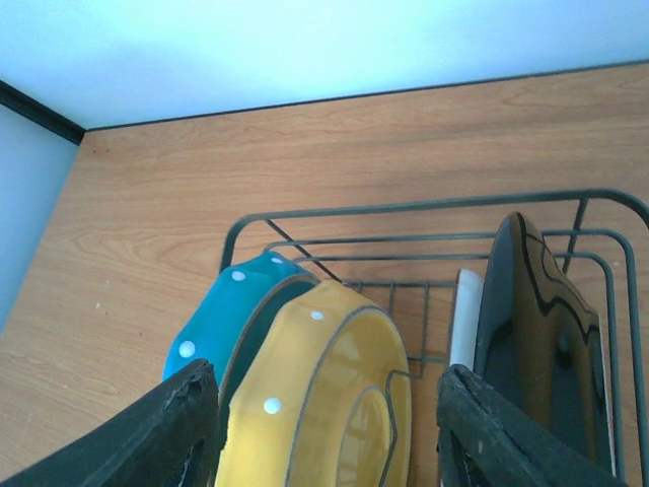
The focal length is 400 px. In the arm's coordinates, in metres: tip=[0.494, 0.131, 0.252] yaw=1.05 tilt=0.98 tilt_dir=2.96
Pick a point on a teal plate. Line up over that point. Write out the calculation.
Teal plate: pixel (226, 332)
Where the gripper would land: (475, 404)
Offset right in the image ≈ -0.086 m
Offset up in the image ≈ 0.029 m
Image right, in the arm's axes = (cos(yaw), sin(yaw)) = (cos(1.05), sin(1.05)) = (0.498, 0.867)
Image up, in the arm's axes = (-sin(yaw), cos(yaw)) = (-0.867, 0.498)
Move = offset right * image right + offset up * image up = -0.086 * (0.498, 0.867) + 0.029 * (-0.867, 0.498) = (-0.068, -0.060) m
New position = tip + move = (0.494, 0.131) + (-0.068, -0.060) = (0.426, 0.071) m
Distance to move = sqrt((-0.068)^2 + (-0.060)^2) = 0.091 m
Lined up before moving (within 0.02 m)? 0.091 >= 0.02, so no
